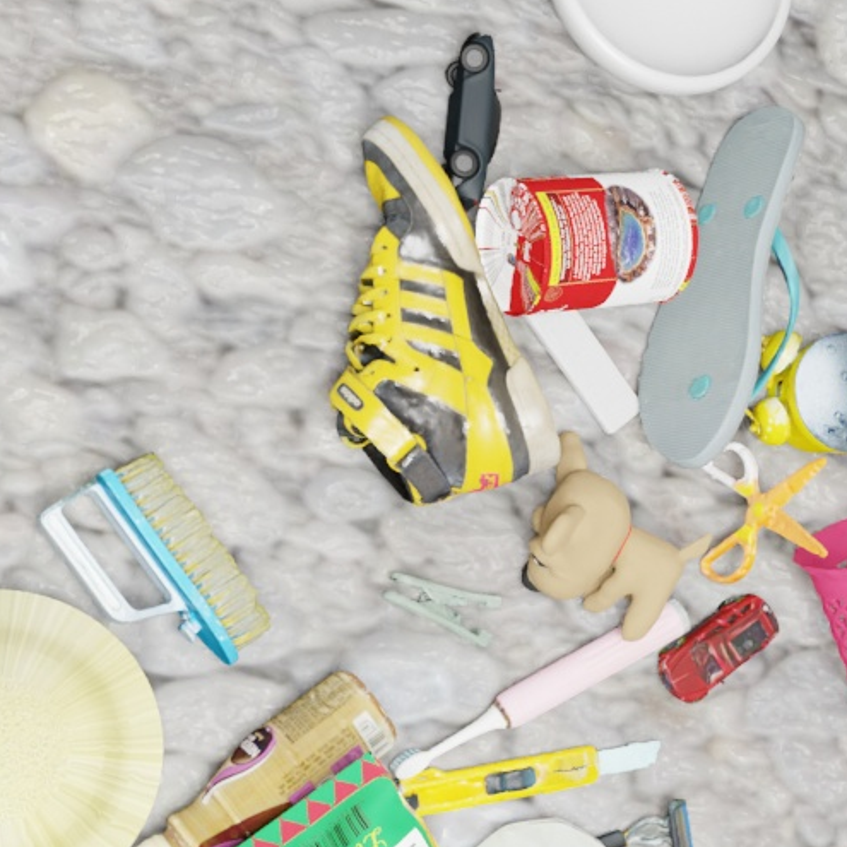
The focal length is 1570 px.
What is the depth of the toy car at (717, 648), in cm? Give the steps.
Opposite edges: (666, 687), (767, 605)
True size parallel to the image plane ≈ 8.9 cm
Size in pixels = sqrt((767 - 666)^2 + (687 - 605)^2) = 130 px
Depth = focal length * true size / size in pixels = 1570 * 8.9 / 130 = 107.5 cm
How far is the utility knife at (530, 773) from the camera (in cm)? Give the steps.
Opposite edges: (404, 796), (658, 752)
True size parallel to the image plane ≈ 16.8 cm
Size in pixels = sqrt((658 - 404)^2 + (796 - 752)^2) = 258 px
Depth = focal length * true size / size in pixels = 1570 * 16.8 / 258 = 102.2 cm
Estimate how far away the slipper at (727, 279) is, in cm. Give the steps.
Opposite edges: (771, 105), (673, 463)
True size parallel to the image plane ≈ 25.1 cm
Size in pixels = sqrt((771 - 673)^2 + (463 - 105)^2) = 371 px
Depth = focal length * true size / size in pixels = 1570 * 25.1 / 371 = 106.2 cm
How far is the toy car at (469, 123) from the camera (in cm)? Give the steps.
Opposite edges: (476, 32), (469, 214)
True size parallel to the image plane ≈ 11.7 cm
Size in pixels = sqrt((476 - 469)^2 + (214 - 32)^2) = 182 px
Depth = focal length * true size / size in pixels = 1570 * 11.7 / 182 = 100.9 cm
